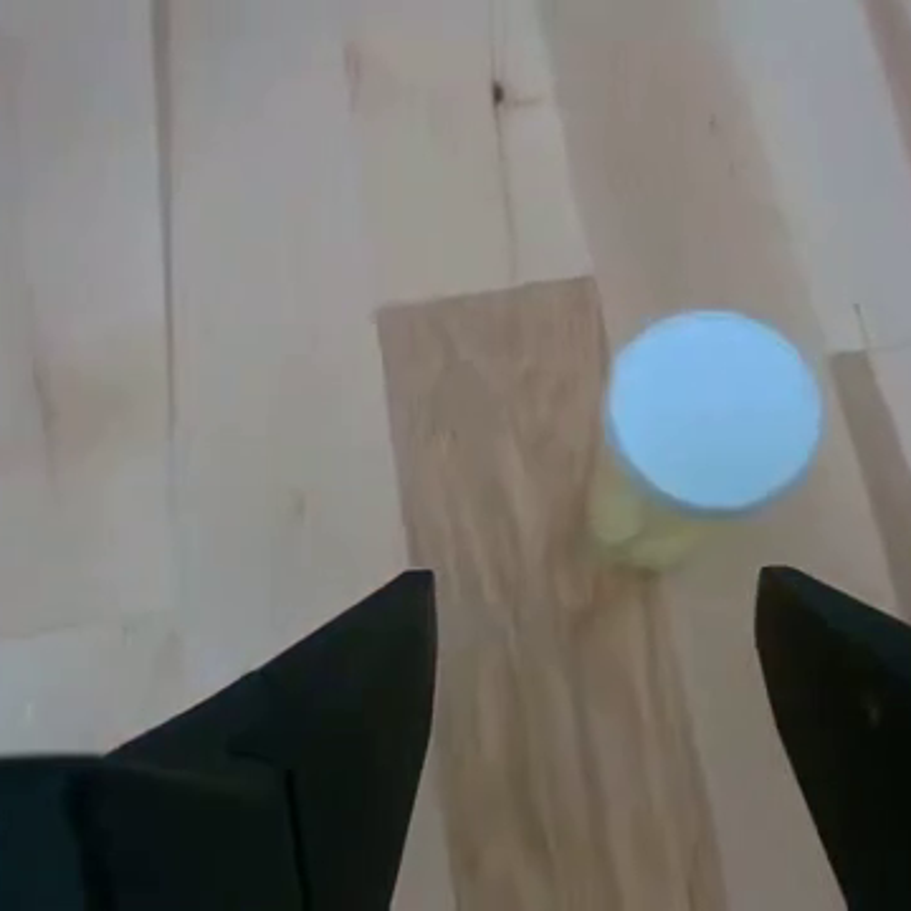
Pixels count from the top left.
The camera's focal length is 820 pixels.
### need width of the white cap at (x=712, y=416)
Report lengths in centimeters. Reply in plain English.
The span of the white cap at (x=712, y=416) from edge to edge is 2.7 cm.

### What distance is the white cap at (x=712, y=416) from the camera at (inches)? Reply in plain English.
The white cap at (x=712, y=416) sits 4.0 in from the camera.

